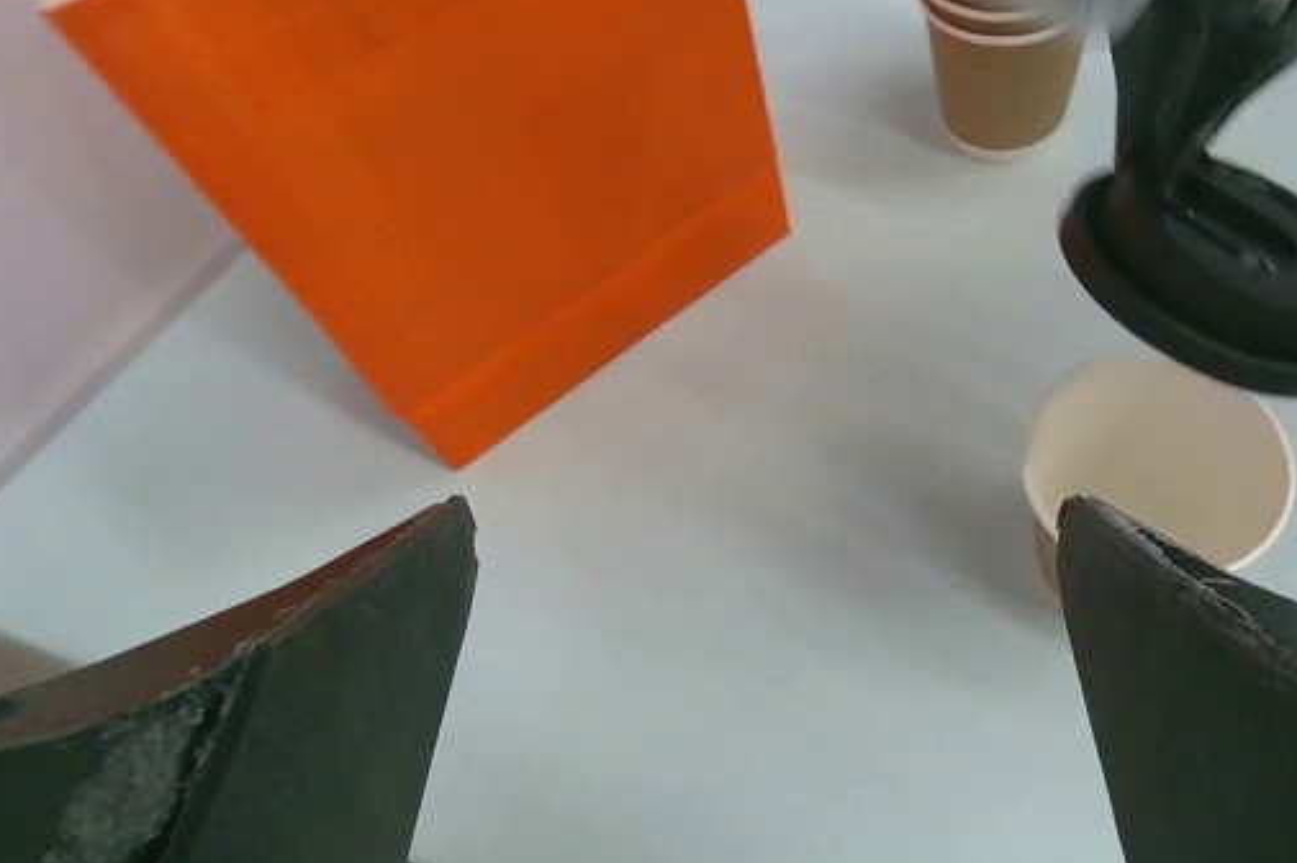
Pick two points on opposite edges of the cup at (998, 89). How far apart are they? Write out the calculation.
True size ≈ 6.7 cm
Opposite edges: (936, 78), (1070, 102)
Size in pixels = √((1070 − 936)² + (102 − 78)²) = 136 px
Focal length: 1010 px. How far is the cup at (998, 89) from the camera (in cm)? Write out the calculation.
Distance from the camera = focal length × true size / size in pixels = 1010 × 6.7 / 136 = 49.8 cm
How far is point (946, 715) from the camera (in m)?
0.389
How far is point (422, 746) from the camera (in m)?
0.127
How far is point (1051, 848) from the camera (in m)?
0.359
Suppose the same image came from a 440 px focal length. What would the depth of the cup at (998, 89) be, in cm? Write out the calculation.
Distance from the camera = focal length × true size / size in pixels = 440 × 6.7 / 136 = 21.7 cm
